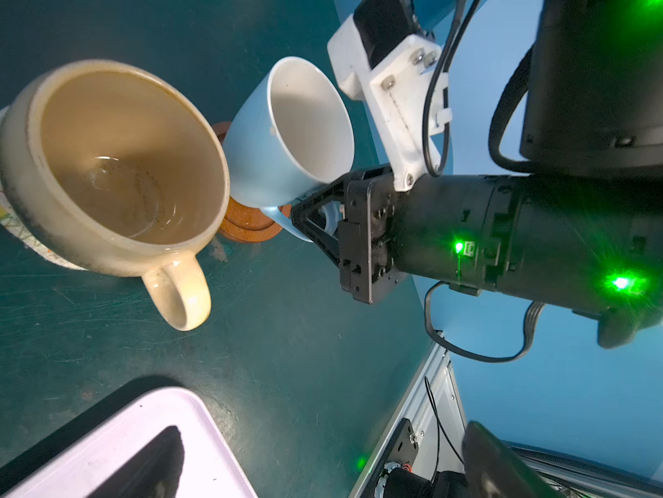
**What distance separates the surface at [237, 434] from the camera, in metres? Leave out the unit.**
0.239

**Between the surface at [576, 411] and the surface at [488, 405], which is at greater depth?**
surface at [488, 405]

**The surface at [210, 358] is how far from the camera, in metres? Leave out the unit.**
0.232

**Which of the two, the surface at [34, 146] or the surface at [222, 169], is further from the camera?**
surface at [222, 169]

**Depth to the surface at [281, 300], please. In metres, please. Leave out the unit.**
0.295

